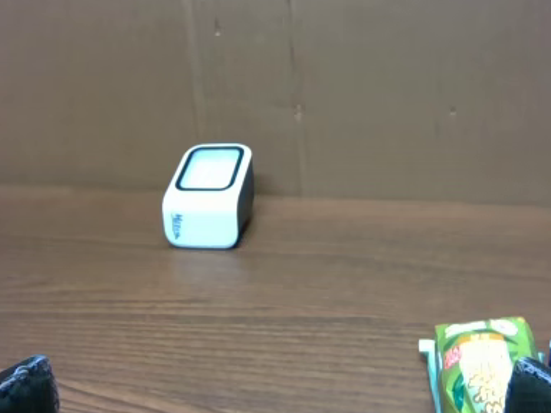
**What is the Euclidean distance between the surface at (500, 56) and the surface at (48, 346)? Answer in mm. Number only.**
553

**When you look at this photo, can you tell me which of the two, the surface at (292, 385) or the surface at (484, 36), is positioned farther away from the camera that took it?**
surface at (484, 36)

**Give me the depth of the surface at (48, 346). Answer in mm. Number only.**
401

**Distance between the surface at (35, 82) and the surface at (547, 19) please
Answer in mm. Number only.**
715

**Find the distance between the surface at (124, 178) and the camera. Answer in mm. Number only.**
760

**Range to the surface at (547, 19)? Answer in mm. Number only.**
499

**Estimate, in the real 3D scene, the distance from the surface at (124, 178) to the surface at (292, 385). Answer in mm. Number only.**
524

